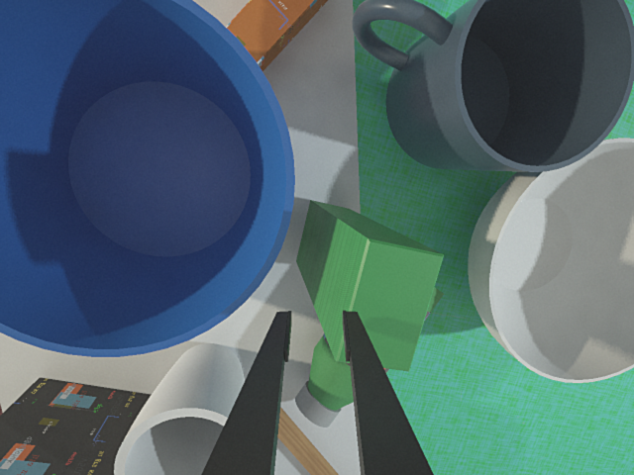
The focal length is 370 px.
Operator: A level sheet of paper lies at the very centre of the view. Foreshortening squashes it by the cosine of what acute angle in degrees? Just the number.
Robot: 14
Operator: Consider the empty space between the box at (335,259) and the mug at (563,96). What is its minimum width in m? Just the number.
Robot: 0.055
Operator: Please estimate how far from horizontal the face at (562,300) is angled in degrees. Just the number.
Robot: 39
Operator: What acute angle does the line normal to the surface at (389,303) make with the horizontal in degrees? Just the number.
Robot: 90
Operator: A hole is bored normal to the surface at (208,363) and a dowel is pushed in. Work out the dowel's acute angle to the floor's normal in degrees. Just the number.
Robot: 82
